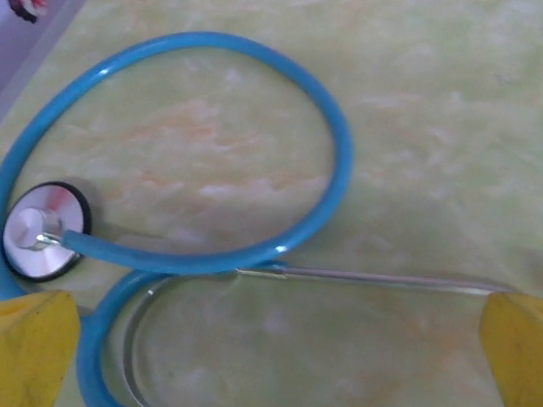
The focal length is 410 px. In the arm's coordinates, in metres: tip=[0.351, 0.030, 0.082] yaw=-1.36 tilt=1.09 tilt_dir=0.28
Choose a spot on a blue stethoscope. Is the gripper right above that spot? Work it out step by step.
Blue stethoscope: pixel (36, 232)
Going straight down, the gripper lands at: (304, 337)
Offset right in the image ≈ -0.116 m
Offset up in the image ≈ 0.042 m
Image right, in the arm's axes = (cos(yaw), sin(yaw)) = (cos(-1.36), sin(-1.36)) = (0.209, -0.978)
Image up, in the arm's axes = (-sin(yaw), cos(yaw)) = (0.978, 0.209)
Move = offset right · image right + offset up · image up = -0.116 · (0.209, -0.978) + 0.042 · (0.978, 0.209) = (0.017, 0.122) m
Goal = tip + move = (0.351, 0.030) + (0.017, 0.122) = (0.368, 0.152) m
Distance to move = √(0.017² + 0.122²) = 0.123 m
Lined up (within 0.02 m)? 0.123 ≥ 0.02, so no
